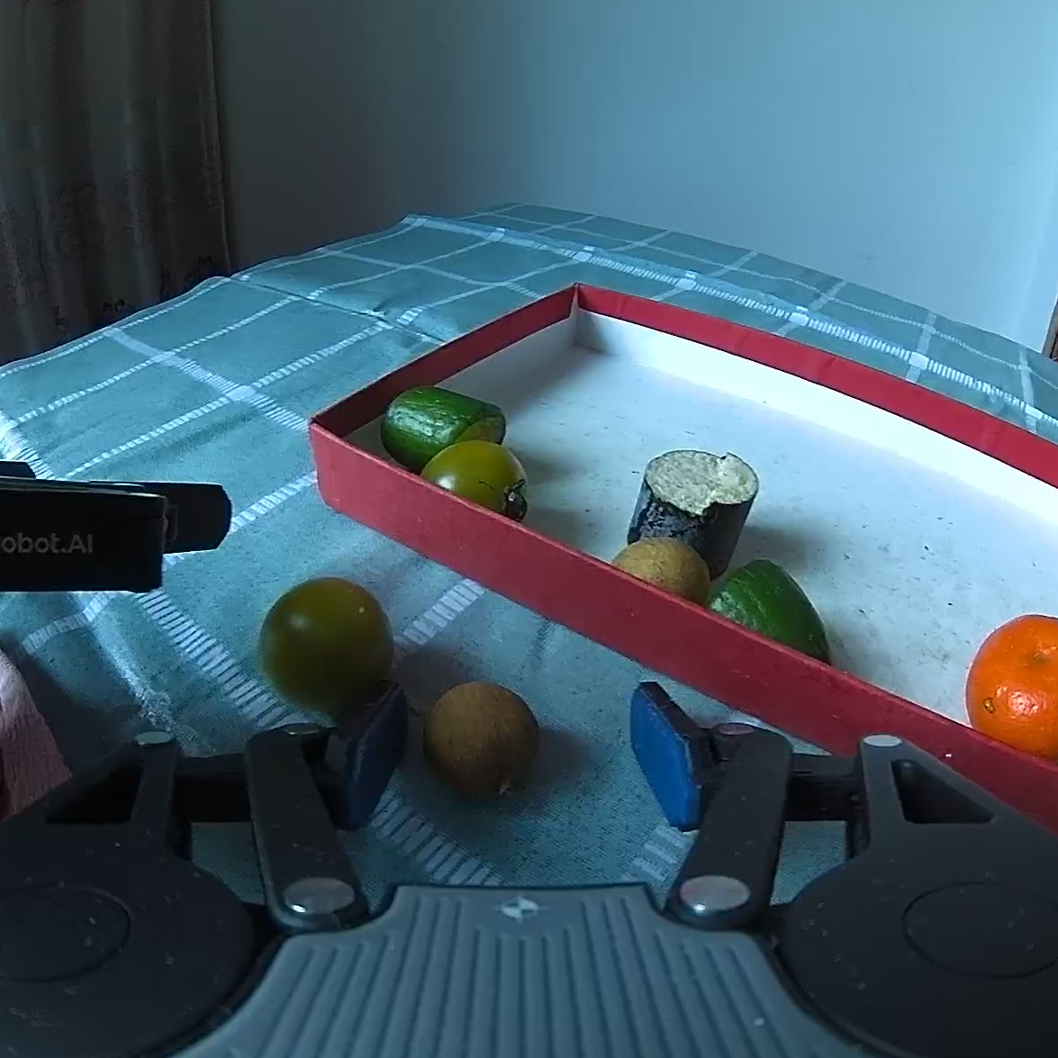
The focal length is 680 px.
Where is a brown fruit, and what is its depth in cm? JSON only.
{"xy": [482, 734], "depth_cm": 14.3}
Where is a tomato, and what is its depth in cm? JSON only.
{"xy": [477, 470], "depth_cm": 20.3}
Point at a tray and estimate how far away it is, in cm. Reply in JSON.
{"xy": [922, 519], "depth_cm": 24.1}
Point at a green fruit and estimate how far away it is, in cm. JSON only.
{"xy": [757, 596], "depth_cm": 16.6}
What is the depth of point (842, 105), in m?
0.60
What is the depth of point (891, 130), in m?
0.59
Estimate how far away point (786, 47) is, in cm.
58.8
